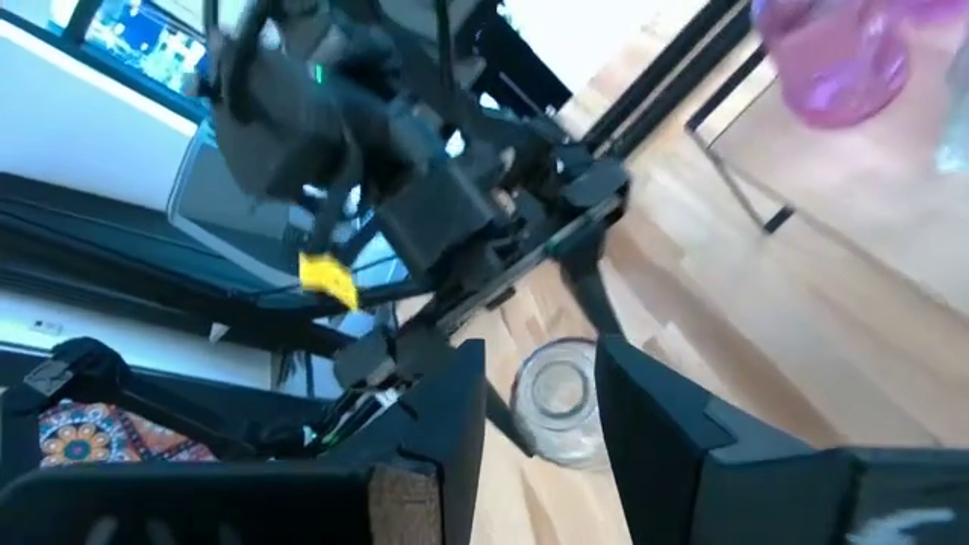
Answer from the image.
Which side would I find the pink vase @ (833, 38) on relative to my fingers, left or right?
right

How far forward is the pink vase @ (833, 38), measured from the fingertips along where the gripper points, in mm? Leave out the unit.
201

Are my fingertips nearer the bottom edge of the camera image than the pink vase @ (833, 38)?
yes

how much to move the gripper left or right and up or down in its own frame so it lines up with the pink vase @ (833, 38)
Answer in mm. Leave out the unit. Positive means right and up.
175, 83

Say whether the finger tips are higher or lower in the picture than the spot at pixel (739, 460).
higher

